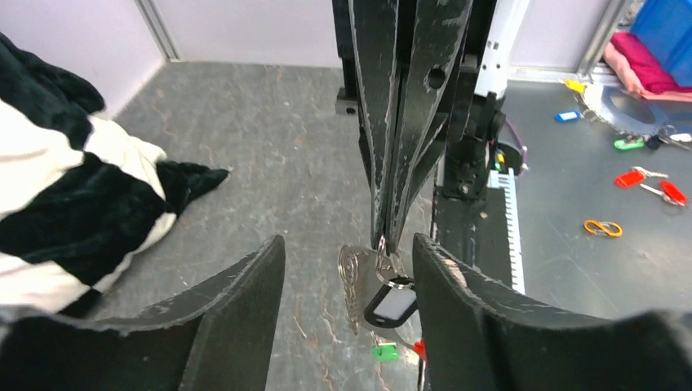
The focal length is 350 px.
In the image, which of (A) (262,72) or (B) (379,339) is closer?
(B) (379,339)

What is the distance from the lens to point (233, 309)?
0.271ft

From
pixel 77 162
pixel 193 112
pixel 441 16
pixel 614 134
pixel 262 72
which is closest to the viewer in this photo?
pixel 441 16

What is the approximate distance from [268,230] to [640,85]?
76.6 cm

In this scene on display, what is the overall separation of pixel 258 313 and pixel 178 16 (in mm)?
994

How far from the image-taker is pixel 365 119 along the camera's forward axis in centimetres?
15.8

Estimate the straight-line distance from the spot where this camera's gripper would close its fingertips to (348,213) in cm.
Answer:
42.9

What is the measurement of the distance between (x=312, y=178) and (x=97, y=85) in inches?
21.70

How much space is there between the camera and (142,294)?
0.510m

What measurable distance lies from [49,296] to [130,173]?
18.0 cm

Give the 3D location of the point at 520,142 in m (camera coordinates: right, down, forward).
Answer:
(0.309, -0.099, 0.643)

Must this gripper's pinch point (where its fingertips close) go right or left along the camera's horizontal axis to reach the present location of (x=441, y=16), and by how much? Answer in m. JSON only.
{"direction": "right", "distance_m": 0.037}

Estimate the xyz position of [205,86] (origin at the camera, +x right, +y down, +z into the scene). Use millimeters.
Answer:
(-347, -261, 833)

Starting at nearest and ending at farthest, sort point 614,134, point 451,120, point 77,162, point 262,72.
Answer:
point 451,120 < point 77,162 < point 614,134 < point 262,72

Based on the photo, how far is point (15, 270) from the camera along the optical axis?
1.309ft

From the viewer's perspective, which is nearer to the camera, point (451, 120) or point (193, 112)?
point (451, 120)

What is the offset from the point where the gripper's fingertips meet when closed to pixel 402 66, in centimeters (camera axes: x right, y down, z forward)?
(2.4, -7.5, 0.2)

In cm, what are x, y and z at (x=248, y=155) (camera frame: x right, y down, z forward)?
(-19.7, -8.0, 67.6)

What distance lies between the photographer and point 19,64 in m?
0.439

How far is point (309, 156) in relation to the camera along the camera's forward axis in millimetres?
663

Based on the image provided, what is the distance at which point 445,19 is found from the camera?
13.7cm

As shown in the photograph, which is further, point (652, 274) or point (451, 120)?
point (652, 274)

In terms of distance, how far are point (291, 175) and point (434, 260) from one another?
546mm

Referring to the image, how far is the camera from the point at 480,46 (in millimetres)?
170

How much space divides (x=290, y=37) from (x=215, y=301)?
2.895ft

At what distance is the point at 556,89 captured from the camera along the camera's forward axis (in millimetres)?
736

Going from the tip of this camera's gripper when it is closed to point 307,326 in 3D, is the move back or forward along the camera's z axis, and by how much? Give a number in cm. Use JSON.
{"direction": "forward", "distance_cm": 31.9}
